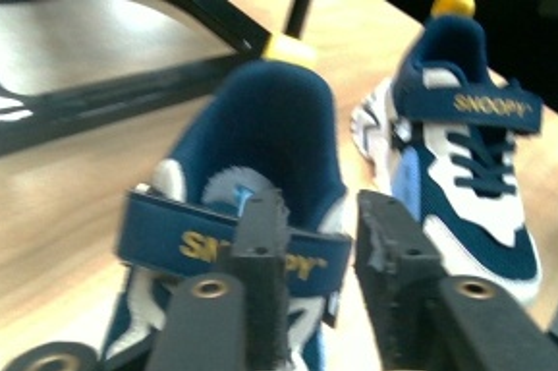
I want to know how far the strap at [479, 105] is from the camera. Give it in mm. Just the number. 234
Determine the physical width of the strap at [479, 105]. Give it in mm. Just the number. 21
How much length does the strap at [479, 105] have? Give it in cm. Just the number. 8.2
